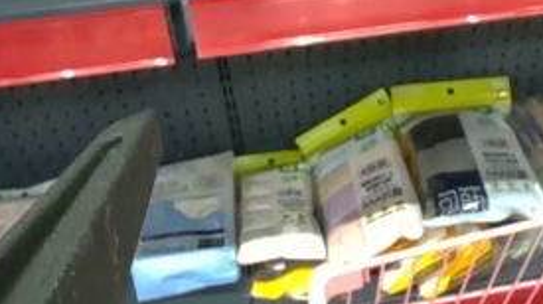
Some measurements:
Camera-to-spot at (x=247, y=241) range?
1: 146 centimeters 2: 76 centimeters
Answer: 2
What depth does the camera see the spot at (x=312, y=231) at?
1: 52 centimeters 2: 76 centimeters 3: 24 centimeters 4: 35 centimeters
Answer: 2
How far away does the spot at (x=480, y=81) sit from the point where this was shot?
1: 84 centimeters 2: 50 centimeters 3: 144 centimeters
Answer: 1
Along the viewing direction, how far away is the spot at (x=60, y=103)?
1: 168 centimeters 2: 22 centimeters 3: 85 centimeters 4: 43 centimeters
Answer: 3
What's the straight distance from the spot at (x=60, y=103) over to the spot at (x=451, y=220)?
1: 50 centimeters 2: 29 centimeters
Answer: 1
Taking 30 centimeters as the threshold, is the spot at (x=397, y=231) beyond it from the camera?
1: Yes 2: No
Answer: 1
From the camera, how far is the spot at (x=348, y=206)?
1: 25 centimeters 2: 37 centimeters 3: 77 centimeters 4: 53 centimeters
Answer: 3
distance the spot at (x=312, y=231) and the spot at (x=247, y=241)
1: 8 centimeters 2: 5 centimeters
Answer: 1
